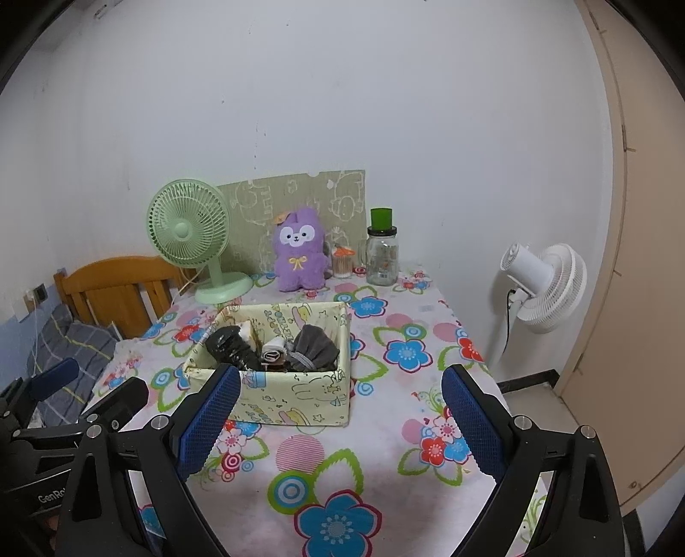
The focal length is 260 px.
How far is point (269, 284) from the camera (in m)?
0.711
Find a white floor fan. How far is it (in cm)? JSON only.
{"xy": [543, 291], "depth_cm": 59.1}
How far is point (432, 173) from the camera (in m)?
0.659
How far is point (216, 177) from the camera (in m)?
0.656
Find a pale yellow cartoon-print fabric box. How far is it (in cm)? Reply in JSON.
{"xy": [291, 398], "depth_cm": 27.3}
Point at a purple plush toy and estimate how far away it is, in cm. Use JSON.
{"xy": [299, 250], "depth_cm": 64.1}
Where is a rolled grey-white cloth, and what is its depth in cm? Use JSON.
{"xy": [274, 353], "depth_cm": 32.0}
